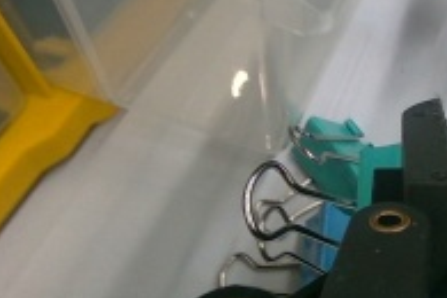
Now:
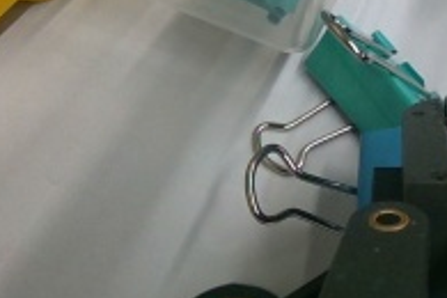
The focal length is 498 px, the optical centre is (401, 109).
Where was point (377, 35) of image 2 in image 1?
[348, 123]
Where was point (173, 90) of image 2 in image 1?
[196, 181]
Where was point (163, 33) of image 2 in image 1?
[189, 136]
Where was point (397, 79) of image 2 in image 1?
[355, 162]
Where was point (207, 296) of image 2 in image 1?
on the gripper
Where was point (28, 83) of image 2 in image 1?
[97, 185]
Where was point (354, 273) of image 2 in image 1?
on the gripper
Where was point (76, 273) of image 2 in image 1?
out of view
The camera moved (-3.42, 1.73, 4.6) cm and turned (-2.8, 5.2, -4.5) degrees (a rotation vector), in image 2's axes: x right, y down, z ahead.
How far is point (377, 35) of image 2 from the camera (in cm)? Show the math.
In image 1: (348, 123)
Lens distortion: small
Without the rotation = (348, 123) rotated by (2.8, -5.2, 4.5) degrees = (302, 93)
Shift in x = 302 - 377 = -75 px
Pixels from centre = 302 - 401 = -99 px
Depth = (focal length * move right - pixels from centre * move ahead) / shift = (498 * (-3.42) - (-99) * 4.6) / (-75) = (-1703.16 - (-455.4)) / (-75) = -1247.76 / (-75) = 16.6 cm
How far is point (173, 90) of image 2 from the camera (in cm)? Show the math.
In image 1: (196, 181)
Lens distortion: small
Without the rotation = (196, 181) rotated by (2.8, -5.2, 4.5) degrees = (138, 140)
Shift in y = 140 - 90 = 50 px
Pixels from centre = 140 - 109 = 31 px
Depth = (focal length * move down - pixels from centre * move ahead) / shift = (498 * 1.73 - 31 * 4.6) / 50 = (861.54 - 142.6) / 50 = 718.94 / 50 = 14.4 cm
